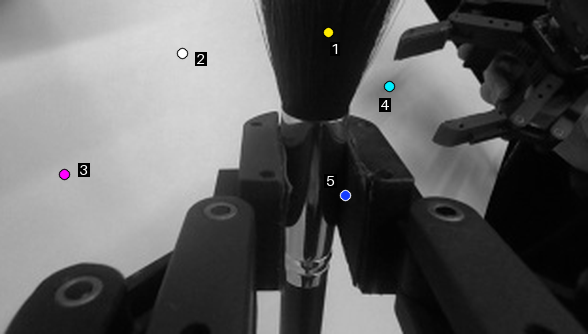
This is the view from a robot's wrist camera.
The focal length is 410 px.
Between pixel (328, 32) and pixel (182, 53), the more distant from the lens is pixel (182, 53).
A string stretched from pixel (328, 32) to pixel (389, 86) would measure 28.5 cm.
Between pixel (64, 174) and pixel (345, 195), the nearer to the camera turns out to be pixel (345, 195).
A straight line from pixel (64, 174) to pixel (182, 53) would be 9.2 cm long.
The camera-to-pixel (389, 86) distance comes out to 35.0 cm.
